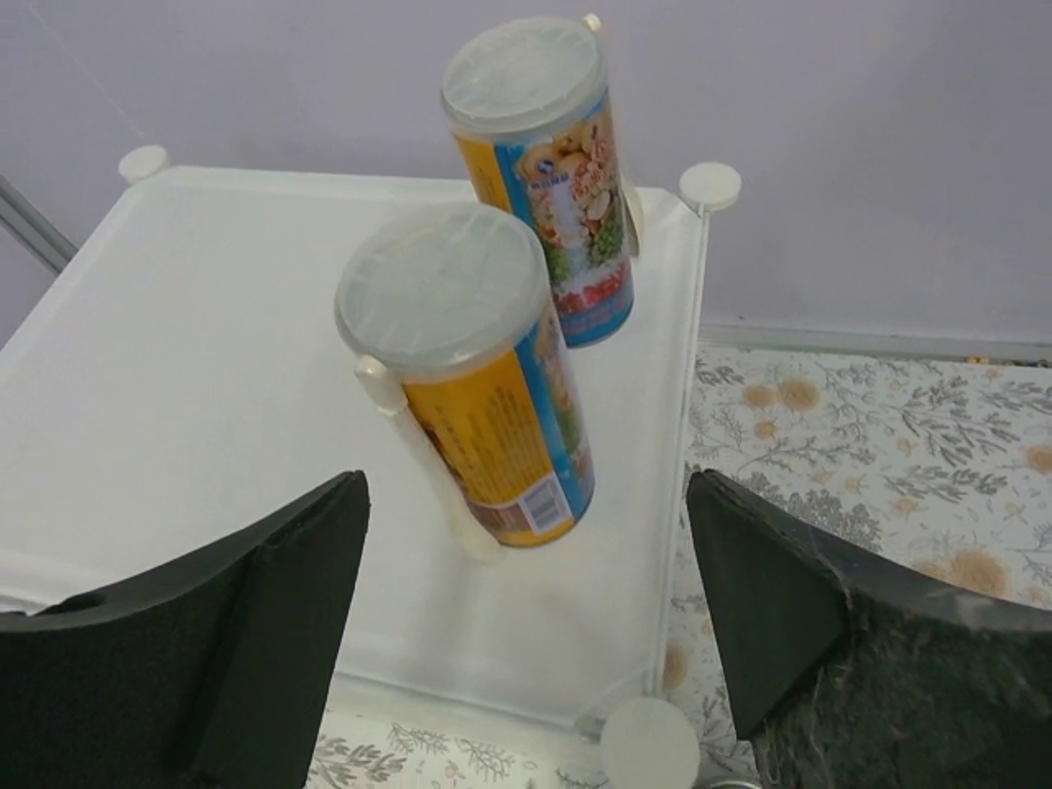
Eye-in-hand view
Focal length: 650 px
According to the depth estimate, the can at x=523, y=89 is 23.4 centimeters from the camera.
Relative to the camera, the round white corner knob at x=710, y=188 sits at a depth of 37.6 centimeters.
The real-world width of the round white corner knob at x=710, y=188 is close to 3.5 centimeters.
